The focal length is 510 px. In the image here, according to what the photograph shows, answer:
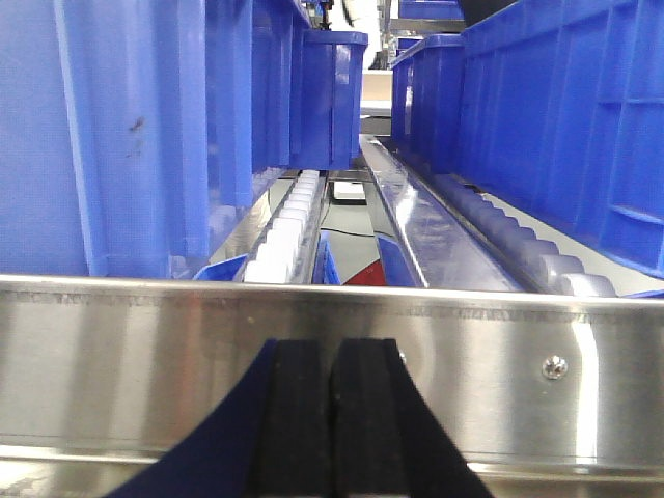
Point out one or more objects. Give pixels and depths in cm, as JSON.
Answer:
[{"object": "shiny steel rail", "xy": [155, 364], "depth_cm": 19.1}, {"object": "blue bin", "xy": [125, 135], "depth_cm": 21.7}]

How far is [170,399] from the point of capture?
19.5cm

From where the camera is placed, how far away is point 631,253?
27.5 centimetres

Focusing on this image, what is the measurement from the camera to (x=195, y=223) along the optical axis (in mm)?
251

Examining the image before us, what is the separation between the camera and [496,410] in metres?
0.194

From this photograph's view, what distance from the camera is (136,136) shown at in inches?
8.66

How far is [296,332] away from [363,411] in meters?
0.106

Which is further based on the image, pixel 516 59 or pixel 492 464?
pixel 516 59

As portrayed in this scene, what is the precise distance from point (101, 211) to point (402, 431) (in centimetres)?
18.3

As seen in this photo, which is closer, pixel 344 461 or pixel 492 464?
pixel 344 461

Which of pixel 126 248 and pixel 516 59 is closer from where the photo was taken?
pixel 126 248

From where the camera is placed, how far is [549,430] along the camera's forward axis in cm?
19.9

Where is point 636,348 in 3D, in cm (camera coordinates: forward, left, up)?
(19.3, -11.8, -4.5)

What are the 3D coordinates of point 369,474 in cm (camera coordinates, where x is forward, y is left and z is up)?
(7.0, -0.7, -3.4)

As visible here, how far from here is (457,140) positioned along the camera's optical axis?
602 millimetres

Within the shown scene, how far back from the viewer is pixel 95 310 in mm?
196

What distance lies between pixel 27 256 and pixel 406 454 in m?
0.202

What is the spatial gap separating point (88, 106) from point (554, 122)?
0.288 meters
